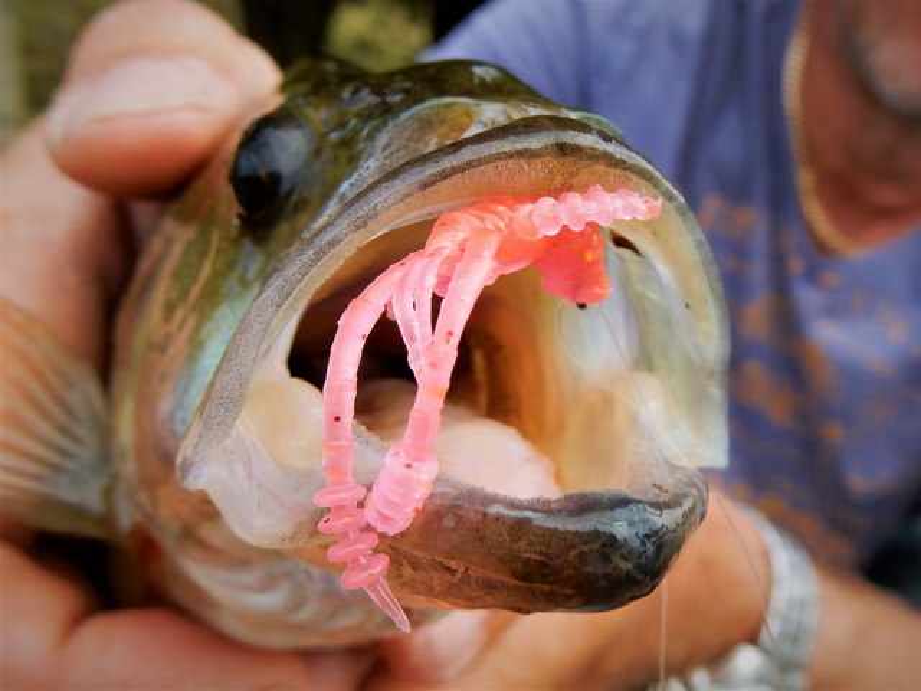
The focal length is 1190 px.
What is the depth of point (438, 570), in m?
0.15
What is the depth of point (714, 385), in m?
0.19
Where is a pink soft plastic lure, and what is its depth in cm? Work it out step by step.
Position in the image: (435, 350)
Edge pixels: (327, 557), (595, 186)
Apparent span = sqrt((595 - 327)**2 + (557 - 186)**2) = 458 px
Physical span ~ 5.6 cm
Depth = focal length * physical span / apparent span = 1190 * 5.6 / 458 = 14.6 cm
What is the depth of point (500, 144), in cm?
14.9
